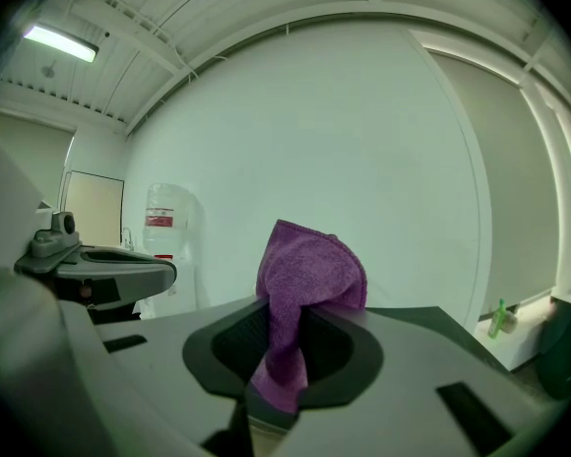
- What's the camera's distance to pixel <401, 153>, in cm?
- 48.2 centimeters
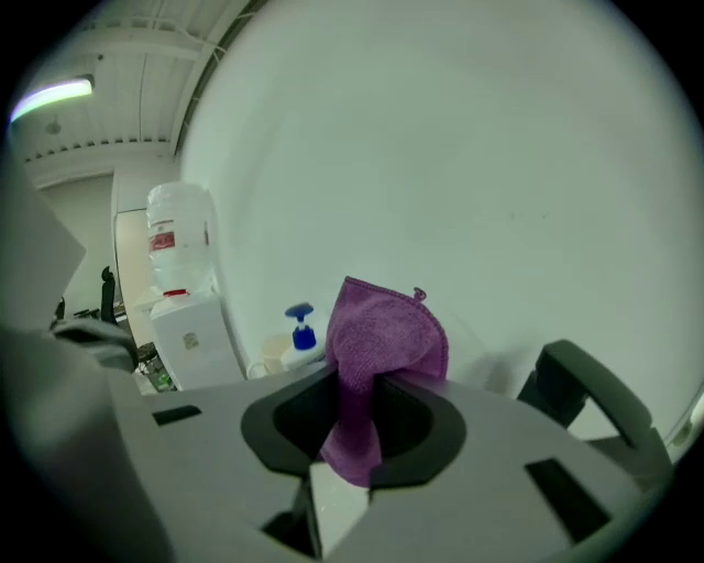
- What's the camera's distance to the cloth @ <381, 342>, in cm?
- 9.1 centimeters
